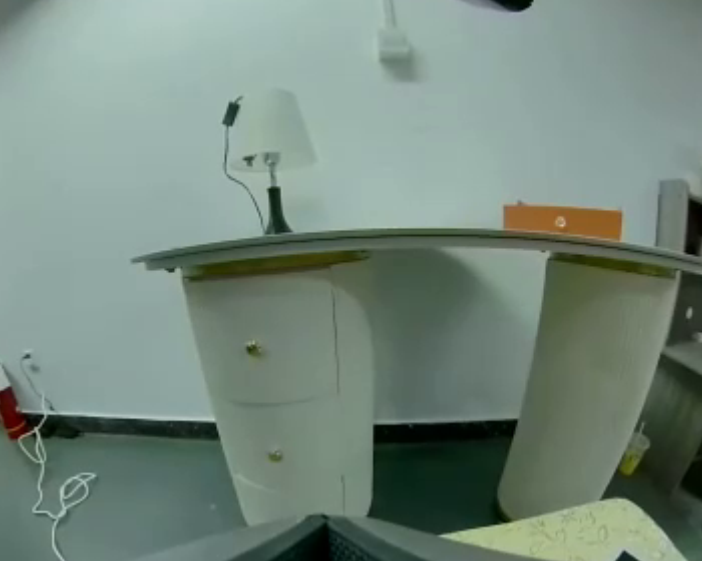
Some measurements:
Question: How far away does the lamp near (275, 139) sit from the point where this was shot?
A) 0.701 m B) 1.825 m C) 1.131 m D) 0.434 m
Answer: A

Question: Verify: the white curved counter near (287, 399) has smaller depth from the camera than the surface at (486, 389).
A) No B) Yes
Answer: B

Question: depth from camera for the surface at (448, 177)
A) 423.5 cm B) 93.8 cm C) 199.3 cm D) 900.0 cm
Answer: B

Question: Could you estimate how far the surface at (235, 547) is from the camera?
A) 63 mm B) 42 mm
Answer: A

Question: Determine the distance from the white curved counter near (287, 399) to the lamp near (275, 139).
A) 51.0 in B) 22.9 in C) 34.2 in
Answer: B

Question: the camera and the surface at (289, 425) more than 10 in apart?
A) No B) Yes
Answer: B

